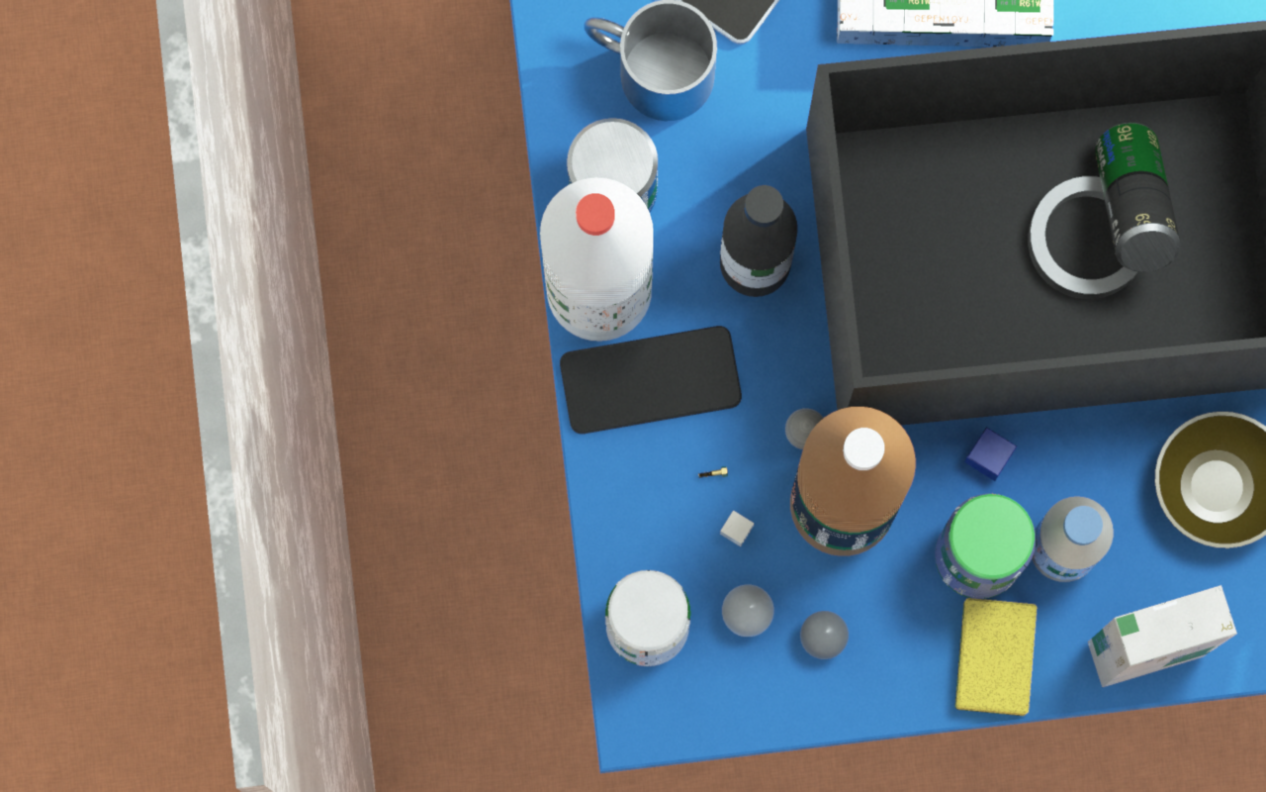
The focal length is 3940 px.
**From where this photo was taken, how far away is the mug located at (x=663, y=57), in m? No need to be exact.**
3.3 meters

**From where this photo was taken, how far away is the jar located at (x=985, y=545), in m? No need to be exact.**
3.1 meters

**From where this photo was taken, how far away is point (x=883, y=427), in m? No need to be exact.**
3.0 meters

**From where this photo was taken, how far away is the bottle located at (x=1072, y=539), in m? No need to be exact.**
3.1 meters

**From where this photo was taken, how far away is the box located at (x=1161, y=636), in m? No need to be exact.**
3.1 meters

**From where this photo was taken, how far away is point (x=825, y=545), in m? No need to be exact.**
3.2 meters

**How far off is point (x=337, y=286) from whoever took this picture, in m? No need to be exact.**
4.3 meters

**Compare the depth of point (x=963, y=112) and point (x=465, y=466). Which is farther?**
Point (x=465, y=466)

